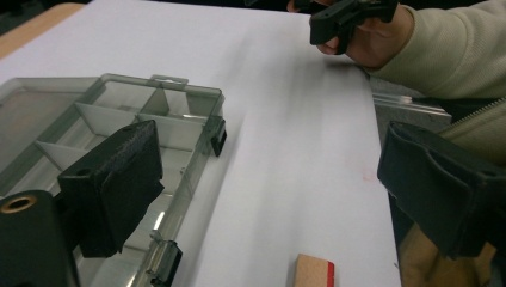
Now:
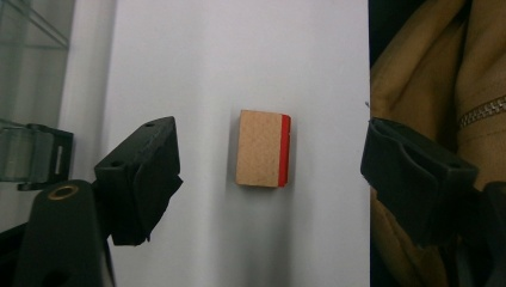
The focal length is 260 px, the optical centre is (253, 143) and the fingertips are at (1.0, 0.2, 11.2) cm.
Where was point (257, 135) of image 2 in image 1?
[309, 274]
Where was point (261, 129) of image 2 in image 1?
[313, 270]
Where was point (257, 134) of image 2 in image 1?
[309, 273]
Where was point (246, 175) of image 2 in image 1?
out of view
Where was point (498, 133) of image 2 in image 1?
out of view
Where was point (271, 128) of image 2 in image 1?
[320, 270]
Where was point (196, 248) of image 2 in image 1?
out of view
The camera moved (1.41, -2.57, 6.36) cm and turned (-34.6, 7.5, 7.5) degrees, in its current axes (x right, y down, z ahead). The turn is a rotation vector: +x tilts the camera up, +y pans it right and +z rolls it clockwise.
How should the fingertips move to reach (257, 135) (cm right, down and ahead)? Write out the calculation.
Match in image 1: (309, 274)
Lens distortion: small
With the camera's turn undone = (309, 274) rotated by (34.6, -7.5, -7.5) degrees = (275, 101)
Parallax in y = 101 - 135 = -34 px
Pixels from centre = 101 - 143 = -42 px
Depth = (focal length × move down - pixels from centre × move ahead) / parallax = (260 × (-2.57) - (-42) × 6.36) / (-34) = (-668.2 - (-267.12)) / (-34) = -401.08 / (-34) = 11.8 cm
Right of the camera = (x - centre x) × depth / focal length = (257 - 253) × 11.8 / 260 = 0.2 cm
Down from the camera = (y - centre y) × depth / focal length = (135 - 143) × 11.8 / 260 = -0.4 cm
Offset = (right, down, depth) - fingertips = (0.2, -0.4, 11.8) - (1.0, 0.2, 11.2) = (-0.8, -0.6, 0.6) cm
Is that point where the fingertips would close? maybe
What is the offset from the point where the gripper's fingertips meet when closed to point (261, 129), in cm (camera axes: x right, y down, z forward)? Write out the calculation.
Match in image 1: (313, 270)
Lens distortion: small
With the camera's turn undone = (313, 270) rotated by (34.6, -7.5, -7.5) degrees = (278, 98)
Parallax in y = 98 - 129 = -31 px
Pixels from centre = 98 - 143 = -45 px
Depth = (focal length × move down - pixels from centre × move ahead) / parallax = (260 × (-2.57) - (-45) × 6.36) / (-31) = (-668.2 - (-286.2)) / (-31) = -382 / (-31) = 12.3 cm
Right of the camera = (x - centre x) × depth / focal length = (261 - 253) × 12.3 / 260 = 0.4 cm
Down from the camera = (y - centre y) × depth / focal length = (129 - 143) × 12.3 / 260 = -0.7 cm
Offset = (right, down, depth) - fingertips = (0.4, -0.7, 12.3) - (1.0, 0.2, 11.2) = (-0.6, -0.9, 1.1) cm
Is that point where the fingertips would close? maybe
